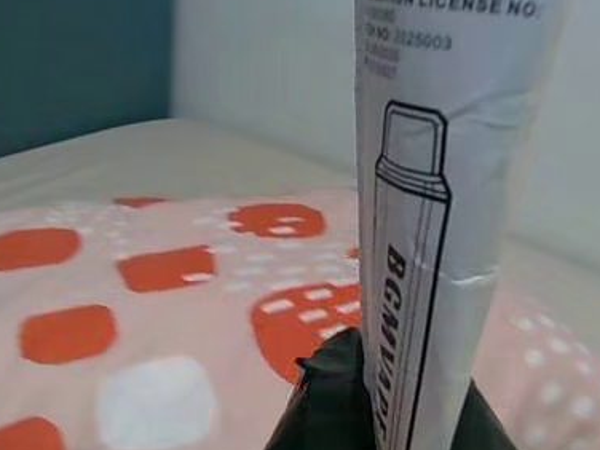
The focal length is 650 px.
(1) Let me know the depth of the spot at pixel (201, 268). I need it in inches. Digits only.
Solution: 14.7
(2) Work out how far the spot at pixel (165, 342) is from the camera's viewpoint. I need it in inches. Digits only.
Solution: 12.6
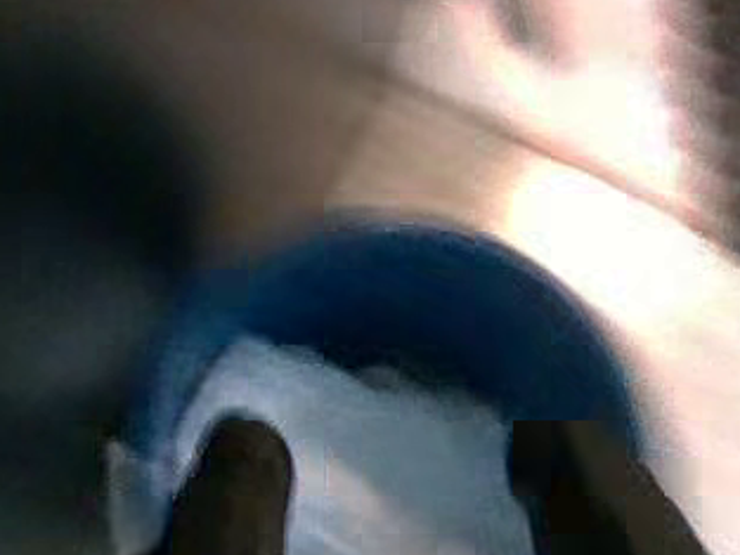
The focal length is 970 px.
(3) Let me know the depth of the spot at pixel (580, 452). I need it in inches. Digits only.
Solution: 3.5
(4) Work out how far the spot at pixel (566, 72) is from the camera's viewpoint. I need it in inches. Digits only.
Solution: 37.5
